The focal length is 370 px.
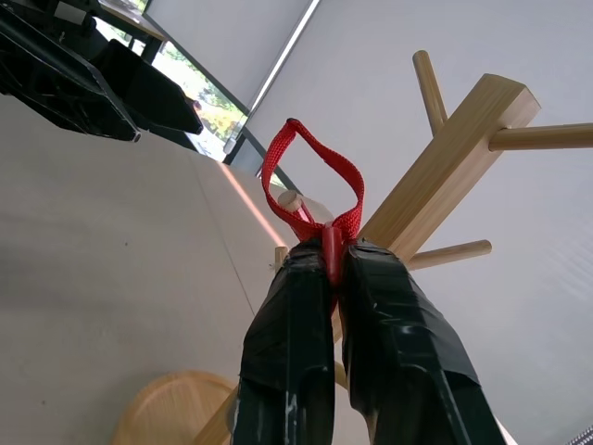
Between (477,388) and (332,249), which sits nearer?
(477,388)

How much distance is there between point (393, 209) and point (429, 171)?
0.86 inches

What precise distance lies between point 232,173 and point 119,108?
59.4cm

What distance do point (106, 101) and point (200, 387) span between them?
232 mm

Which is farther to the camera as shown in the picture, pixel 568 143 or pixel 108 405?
pixel 108 405

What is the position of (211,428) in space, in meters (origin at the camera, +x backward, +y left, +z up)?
(-0.205, 0.045, -0.117)

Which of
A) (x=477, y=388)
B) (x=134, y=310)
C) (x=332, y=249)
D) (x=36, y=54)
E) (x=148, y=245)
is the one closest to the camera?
(x=477, y=388)

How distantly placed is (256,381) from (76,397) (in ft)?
0.761

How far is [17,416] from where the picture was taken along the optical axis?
20.4cm

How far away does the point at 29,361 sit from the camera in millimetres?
230

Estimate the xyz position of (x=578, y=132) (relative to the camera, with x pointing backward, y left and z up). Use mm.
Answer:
(-127, -101, 32)

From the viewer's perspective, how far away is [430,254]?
185 millimetres

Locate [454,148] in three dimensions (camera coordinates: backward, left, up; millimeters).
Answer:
(-151, -68, 30)

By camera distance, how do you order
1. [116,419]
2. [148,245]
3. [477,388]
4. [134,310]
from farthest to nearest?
[148,245]
[134,310]
[116,419]
[477,388]

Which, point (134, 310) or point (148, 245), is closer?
point (134, 310)

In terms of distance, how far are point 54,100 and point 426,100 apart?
170 mm

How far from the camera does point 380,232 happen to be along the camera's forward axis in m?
0.164

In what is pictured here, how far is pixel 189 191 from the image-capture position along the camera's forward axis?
547mm

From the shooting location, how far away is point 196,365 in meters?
0.306

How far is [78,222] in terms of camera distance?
35.0cm

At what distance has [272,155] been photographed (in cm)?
11.4

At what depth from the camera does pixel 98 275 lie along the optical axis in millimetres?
316

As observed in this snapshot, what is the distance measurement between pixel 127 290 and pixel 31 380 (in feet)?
0.351
